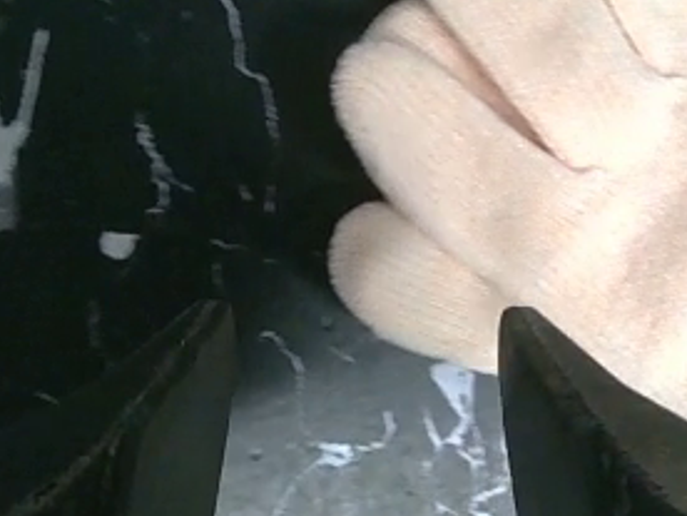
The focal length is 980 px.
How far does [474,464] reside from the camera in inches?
7.82

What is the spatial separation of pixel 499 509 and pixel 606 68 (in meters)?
0.091

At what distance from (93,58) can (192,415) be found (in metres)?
0.078

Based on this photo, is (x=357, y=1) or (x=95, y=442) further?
(x=357, y=1)

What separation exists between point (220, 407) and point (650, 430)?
0.068 meters

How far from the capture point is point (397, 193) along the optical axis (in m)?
0.177

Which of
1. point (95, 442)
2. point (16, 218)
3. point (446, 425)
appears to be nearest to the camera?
point (95, 442)

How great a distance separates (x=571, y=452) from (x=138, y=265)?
0.331 feet

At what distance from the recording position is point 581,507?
9.2 centimetres

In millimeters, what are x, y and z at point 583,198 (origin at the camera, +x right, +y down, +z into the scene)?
(45, -11, 182)

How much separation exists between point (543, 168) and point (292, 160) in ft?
0.154

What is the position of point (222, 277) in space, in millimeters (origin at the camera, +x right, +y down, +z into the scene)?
(-22, 4, 181)

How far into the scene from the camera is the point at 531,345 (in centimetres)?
12.5

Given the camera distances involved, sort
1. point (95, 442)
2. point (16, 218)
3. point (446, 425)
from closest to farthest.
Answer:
point (95, 442)
point (16, 218)
point (446, 425)

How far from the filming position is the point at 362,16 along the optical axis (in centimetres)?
18.3

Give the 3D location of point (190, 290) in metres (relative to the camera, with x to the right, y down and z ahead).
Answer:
(-0.028, 0.006, 0.180)

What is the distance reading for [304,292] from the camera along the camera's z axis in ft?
0.609

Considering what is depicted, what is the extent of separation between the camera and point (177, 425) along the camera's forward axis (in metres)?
0.112

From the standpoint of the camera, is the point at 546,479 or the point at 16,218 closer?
the point at 546,479

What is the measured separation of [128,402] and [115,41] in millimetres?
88

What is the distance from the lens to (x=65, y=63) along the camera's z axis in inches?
6.67

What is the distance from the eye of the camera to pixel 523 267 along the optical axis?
0.594 ft

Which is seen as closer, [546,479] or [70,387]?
[546,479]
